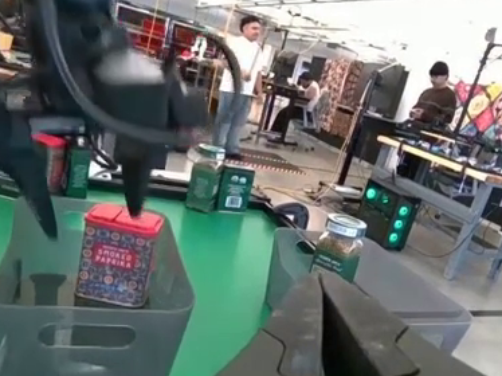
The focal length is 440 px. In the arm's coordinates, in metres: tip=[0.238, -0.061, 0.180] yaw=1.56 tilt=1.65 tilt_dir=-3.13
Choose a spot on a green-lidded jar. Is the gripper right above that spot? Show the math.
Green-lidded jar: pixel (338, 246)
Where the gripper would land: below the image
Error right in the image ≈ 0.091 m
Error up in the image ≈ 0.362 m
Image right, in the arm's axes = (cos(yaw), sin(yaw)) = (cos(1.56), sin(1.56)) = (0.011, 1.000)
Image up, in the arm's axes = (-sin(yaw), cos(yaw)) = (-1.000, 0.011)
Move = error right × image right + error up × image up = 0.091 × (0.011, 1.000) + 0.362 × (-1.000, 0.011) = (-0.361, 0.095) m
Target = tip + move = (0.238, -0.061) + (-0.361, 0.095) = (-0.123, 0.034) m
Distance to move = √((-0.361)² + 0.095²) = 0.373 m
Lined up (within 0.02 m)? 0.373 ≥ 0.02, so no
